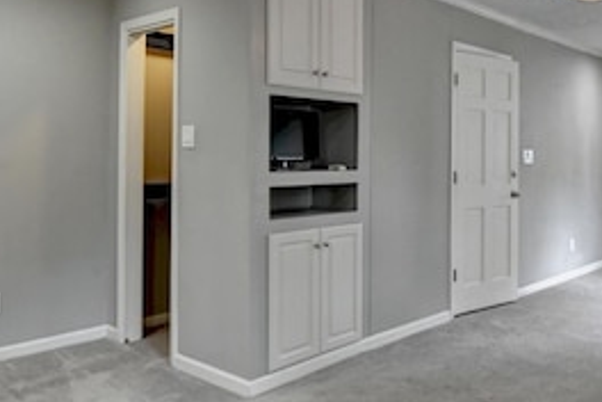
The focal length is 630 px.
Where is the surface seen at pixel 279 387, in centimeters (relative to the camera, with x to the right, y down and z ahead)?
(-9, 101, 358)

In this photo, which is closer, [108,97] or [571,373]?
[571,373]

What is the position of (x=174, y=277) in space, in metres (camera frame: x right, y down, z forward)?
(-0.72, 0.44, 3.99)

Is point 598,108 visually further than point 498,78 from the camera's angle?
Yes

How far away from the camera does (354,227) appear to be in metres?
3.97

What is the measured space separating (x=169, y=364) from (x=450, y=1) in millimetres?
3164

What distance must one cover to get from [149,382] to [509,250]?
3050 mm

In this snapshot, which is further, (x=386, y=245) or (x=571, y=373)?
(x=386, y=245)

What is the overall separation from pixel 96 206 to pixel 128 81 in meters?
0.89

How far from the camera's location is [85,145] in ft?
14.9

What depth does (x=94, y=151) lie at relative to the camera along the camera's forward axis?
4.58 meters

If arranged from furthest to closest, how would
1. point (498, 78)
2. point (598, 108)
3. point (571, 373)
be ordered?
point (598, 108), point (498, 78), point (571, 373)

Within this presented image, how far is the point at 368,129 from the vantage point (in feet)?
13.2

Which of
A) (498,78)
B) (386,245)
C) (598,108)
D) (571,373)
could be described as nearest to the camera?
(571,373)

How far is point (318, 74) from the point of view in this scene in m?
3.71

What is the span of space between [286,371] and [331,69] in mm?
1762

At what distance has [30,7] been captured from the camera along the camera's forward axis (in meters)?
4.24

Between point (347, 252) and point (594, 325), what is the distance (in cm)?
206

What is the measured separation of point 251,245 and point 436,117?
186 centimetres

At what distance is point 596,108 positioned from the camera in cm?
646

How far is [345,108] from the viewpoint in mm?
4029

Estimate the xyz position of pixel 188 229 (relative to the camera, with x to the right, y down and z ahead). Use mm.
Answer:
(-627, 155, 3890)

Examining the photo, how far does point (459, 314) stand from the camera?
483cm
